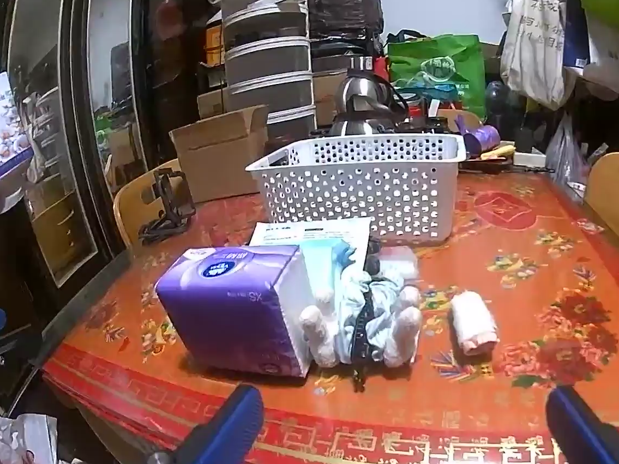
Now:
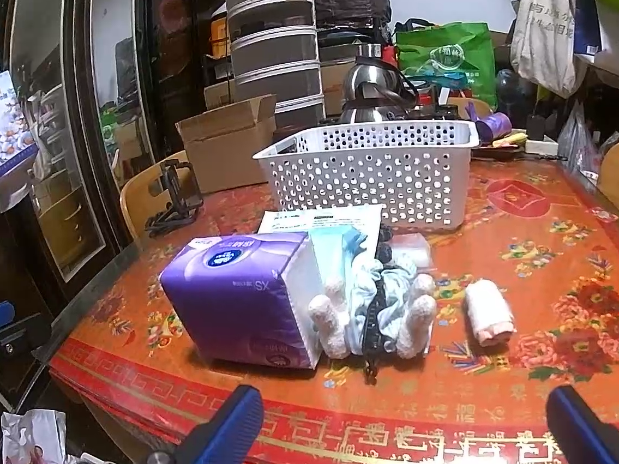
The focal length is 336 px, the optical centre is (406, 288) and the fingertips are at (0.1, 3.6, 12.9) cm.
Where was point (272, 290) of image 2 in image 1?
[265, 301]
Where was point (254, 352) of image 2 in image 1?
[248, 360]
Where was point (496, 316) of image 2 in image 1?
[480, 326]
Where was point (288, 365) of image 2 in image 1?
[279, 373]
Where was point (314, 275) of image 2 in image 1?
[305, 286]
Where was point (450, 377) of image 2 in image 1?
[436, 384]
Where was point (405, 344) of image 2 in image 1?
[392, 354]
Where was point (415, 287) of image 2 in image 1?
[401, 298]
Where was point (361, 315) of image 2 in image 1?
[349, 325]
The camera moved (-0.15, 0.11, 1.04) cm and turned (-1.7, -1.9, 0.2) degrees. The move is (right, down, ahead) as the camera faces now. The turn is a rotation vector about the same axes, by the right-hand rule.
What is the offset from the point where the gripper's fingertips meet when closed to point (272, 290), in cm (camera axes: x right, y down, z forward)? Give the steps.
Match in image 1: (265, 301)
Lens distortion: small
With the camera's turn undone = (265, 301) rotated by (1.7, 1.9, -0.2) degrees = (278, 291)
Disparity in x = 278 - 272 = 6 px, too small to triangulate
Estimated depth: about 20.2 cm
Right of the camera: about -8.6 cm
Down from the camera: about 0.2 cm
From the fingertips = (right, down, depth) - fingertips = (-8.6, 0.2, 20.2) - (0.1, 3.6, 12.9) = (-8.7, -3.4, 7.3) cm
Between the fingers? no
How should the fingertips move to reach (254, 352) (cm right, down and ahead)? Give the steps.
Match in image 1: (248, 360)
Lens distortion: too large to triangulate
Estimated depth: about 24.4 cm
Right of the camera: about -12.1 cm
Down from the camera: about 5.1 cm
From the fingertips = (right, down, depth) - fingertips = (-12.1, 5.1, 24.4) - (0.1, 3.6, 12.9) = (-12.2, 1.5, 11.5) cm
Between the fingers? no
